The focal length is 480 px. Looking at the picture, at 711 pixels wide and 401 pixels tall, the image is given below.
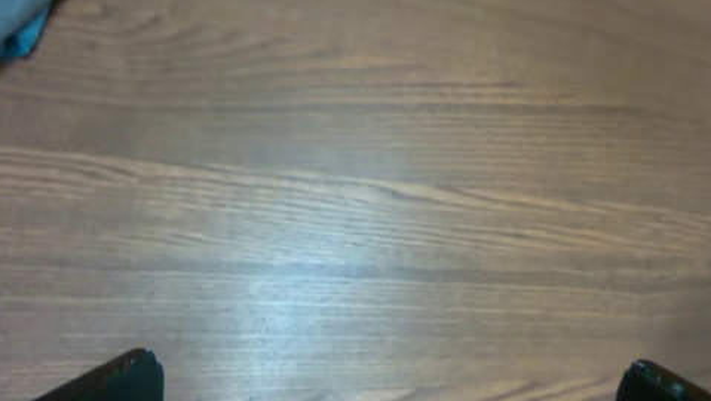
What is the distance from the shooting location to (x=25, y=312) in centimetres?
30.4

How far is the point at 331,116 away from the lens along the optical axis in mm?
404

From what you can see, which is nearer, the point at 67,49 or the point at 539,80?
the point at 67,49

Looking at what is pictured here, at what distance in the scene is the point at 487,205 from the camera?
422 mm

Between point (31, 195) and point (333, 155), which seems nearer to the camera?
point (31, 195)

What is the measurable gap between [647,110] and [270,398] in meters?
0.496

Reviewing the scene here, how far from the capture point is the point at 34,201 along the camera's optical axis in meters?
0.324

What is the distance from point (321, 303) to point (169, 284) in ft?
0.339

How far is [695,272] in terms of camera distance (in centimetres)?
47.1

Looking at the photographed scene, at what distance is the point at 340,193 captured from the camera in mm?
386

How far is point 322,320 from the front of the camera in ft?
1.155

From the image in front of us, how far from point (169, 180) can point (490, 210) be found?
0.261 m

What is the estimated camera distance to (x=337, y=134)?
15.79 inches

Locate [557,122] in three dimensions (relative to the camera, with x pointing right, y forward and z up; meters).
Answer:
(0.206, 0.477, 0.079)

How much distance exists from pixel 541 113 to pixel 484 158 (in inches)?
3.61

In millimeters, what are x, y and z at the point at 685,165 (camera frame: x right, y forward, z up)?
(373, 515, 40)

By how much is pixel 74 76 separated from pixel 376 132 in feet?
0.737

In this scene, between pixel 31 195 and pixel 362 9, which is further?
pixel 362 9

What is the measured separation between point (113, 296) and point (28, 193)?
8.5 cm

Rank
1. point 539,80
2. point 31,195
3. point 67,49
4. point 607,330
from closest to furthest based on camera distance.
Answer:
point 31,195, point 67,49, point 607,330, point 539,80

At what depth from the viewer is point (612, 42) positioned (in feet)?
1.772

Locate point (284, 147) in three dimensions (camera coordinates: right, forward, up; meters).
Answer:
(-0.055, 0.384, 0.041)

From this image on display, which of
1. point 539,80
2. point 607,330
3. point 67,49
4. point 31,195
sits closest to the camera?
point 31,195
